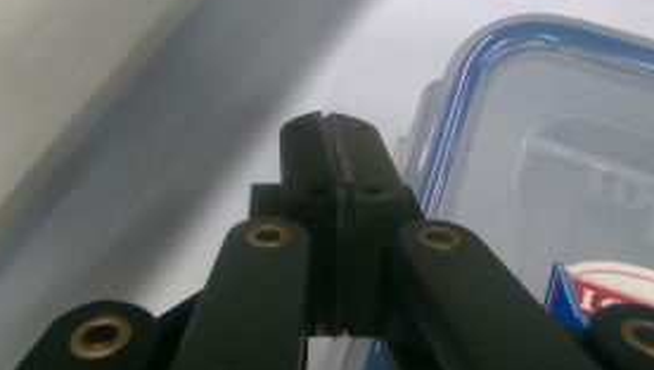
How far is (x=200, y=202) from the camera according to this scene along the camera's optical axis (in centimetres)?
14.5

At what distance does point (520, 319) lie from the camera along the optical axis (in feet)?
0.21

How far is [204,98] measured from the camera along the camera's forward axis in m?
0.15

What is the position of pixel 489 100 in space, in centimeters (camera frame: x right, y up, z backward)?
(4.6, 2.4, -15.1)

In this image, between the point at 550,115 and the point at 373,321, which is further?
the point at 550,115

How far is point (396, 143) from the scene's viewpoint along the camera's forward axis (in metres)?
0.14

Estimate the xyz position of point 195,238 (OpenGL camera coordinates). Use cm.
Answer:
(-3.7, -1.5, -14.2)

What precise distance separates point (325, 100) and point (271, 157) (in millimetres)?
24

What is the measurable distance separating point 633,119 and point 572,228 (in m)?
0.04

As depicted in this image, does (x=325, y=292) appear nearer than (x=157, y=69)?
Yes

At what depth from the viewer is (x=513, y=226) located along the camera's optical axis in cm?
14.3

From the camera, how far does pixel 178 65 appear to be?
0.513 ft

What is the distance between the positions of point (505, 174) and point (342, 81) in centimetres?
5.4

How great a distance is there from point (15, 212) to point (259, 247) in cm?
10.2

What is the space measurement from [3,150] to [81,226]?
0.03 meters

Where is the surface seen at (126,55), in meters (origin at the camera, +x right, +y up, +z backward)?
(-0.062, 0.040, -0.154)

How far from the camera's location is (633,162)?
0.15m

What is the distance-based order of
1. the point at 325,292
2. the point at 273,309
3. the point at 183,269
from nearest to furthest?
the point at 273,309 → the point at 325,292 → the point at 183,269

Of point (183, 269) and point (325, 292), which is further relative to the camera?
point (183, 269)

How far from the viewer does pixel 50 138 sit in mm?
145

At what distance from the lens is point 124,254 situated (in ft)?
0.46

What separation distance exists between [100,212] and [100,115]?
0.03 meters

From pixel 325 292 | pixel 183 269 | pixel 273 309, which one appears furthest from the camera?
pixel 183 269
